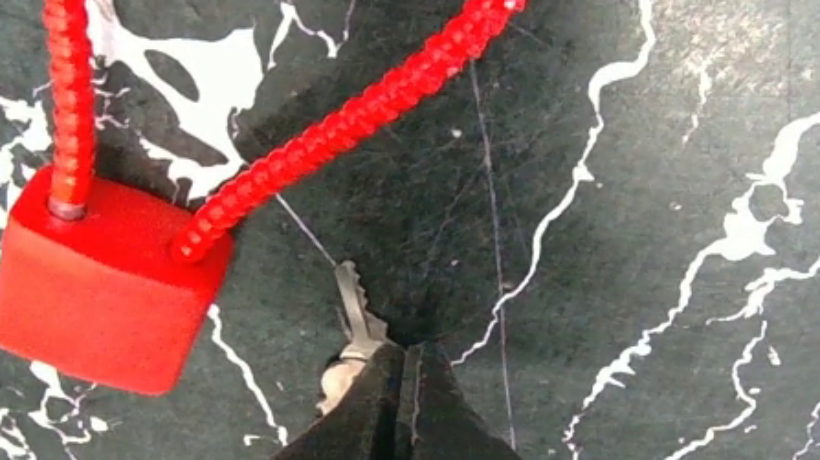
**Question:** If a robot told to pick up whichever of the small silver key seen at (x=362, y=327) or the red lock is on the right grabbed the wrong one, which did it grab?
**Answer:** the red lock

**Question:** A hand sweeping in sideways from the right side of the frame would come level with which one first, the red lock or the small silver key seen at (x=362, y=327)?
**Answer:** the small silver key

